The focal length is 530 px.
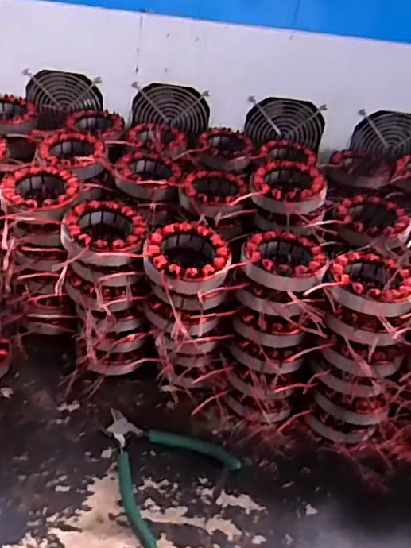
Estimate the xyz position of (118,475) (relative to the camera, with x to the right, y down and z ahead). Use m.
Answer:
(-0.086, 0.197, 0.524)

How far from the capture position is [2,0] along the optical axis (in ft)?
2.249

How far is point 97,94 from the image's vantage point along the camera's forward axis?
76.2 centimetres

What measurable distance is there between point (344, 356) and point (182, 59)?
459mm

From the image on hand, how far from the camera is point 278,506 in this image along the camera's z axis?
20.56 inches

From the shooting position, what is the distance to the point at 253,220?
0.633m

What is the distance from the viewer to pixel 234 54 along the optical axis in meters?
0.718

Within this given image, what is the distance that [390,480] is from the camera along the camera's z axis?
0.535 m

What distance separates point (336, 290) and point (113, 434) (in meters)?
0.271

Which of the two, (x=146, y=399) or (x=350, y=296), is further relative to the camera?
(x=146, y=399)

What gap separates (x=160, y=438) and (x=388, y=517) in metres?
0.233

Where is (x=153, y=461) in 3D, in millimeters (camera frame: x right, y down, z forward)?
(-54, 190, 545)

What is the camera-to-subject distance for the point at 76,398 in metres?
0.588

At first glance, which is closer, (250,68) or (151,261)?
(151,261)

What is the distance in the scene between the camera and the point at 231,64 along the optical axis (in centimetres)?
72.4

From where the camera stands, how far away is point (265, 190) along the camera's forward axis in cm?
59.8

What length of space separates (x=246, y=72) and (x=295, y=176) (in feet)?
0.620

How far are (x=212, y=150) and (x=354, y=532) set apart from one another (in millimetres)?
486

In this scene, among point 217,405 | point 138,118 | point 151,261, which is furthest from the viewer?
point 138,118

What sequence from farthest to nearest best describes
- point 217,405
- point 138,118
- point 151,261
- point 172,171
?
point 138,118 > point 172,171 > point 217,405 > point 151,261

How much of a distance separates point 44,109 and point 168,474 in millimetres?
544

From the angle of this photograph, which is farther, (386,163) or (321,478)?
(386,163)

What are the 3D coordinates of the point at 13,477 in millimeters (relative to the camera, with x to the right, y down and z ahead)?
(-184, 195, 507)
